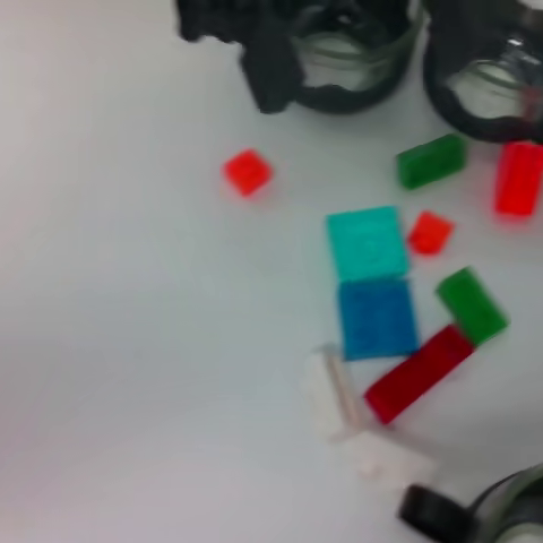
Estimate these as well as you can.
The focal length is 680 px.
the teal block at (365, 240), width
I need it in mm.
32 millimeters.
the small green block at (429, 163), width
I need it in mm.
18 millimeters.
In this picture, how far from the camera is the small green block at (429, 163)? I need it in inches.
12.9 inches.
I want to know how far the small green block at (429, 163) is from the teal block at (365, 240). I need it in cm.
5.6 centimeters.
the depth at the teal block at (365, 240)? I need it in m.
0.302 meters.
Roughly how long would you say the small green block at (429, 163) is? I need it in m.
0.037 meters.
